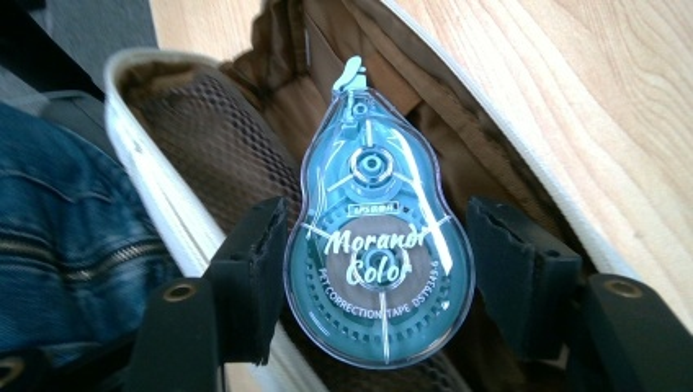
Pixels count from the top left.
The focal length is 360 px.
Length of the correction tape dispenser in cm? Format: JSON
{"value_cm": 6.4}
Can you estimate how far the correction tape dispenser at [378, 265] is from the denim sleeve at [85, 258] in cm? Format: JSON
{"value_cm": 22.1}
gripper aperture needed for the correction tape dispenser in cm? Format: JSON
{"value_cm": 4.3}
